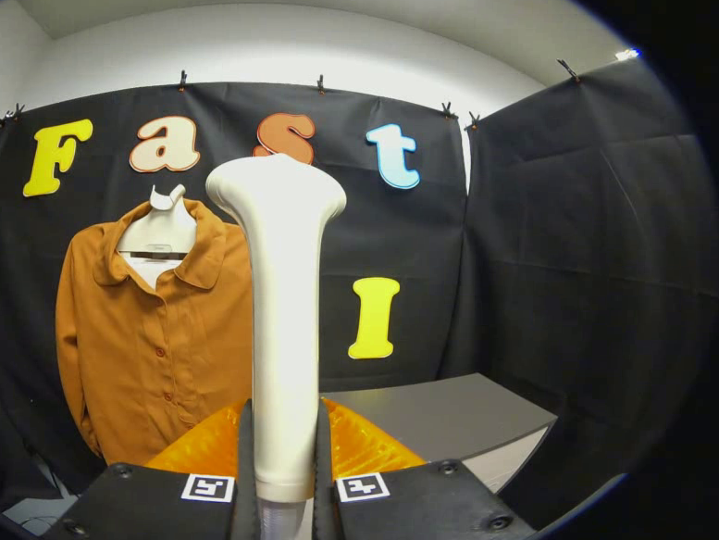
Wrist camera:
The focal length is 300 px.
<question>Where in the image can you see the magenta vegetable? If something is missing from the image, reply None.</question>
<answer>None</answer>
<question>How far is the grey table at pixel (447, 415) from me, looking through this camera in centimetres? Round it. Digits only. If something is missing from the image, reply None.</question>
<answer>52</answer>
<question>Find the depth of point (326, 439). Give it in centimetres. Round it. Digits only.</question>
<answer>10</answer>
